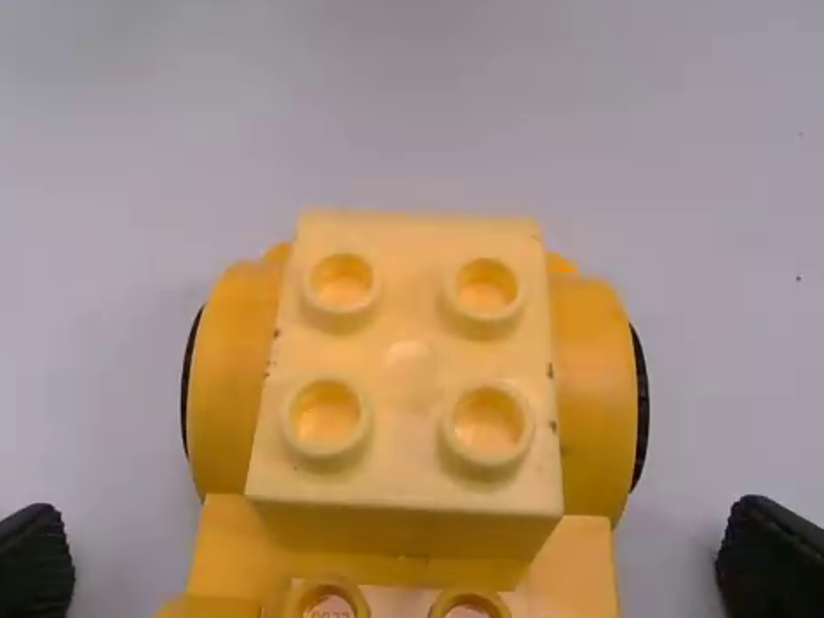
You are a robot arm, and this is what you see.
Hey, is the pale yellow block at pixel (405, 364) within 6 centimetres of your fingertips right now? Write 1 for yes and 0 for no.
1

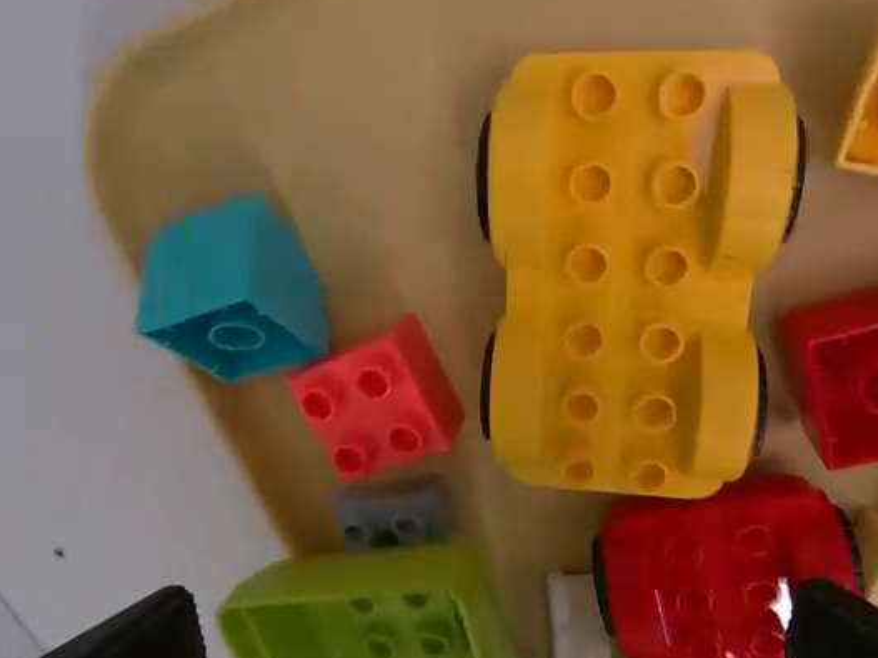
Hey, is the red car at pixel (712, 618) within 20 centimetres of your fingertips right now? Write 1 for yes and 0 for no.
1

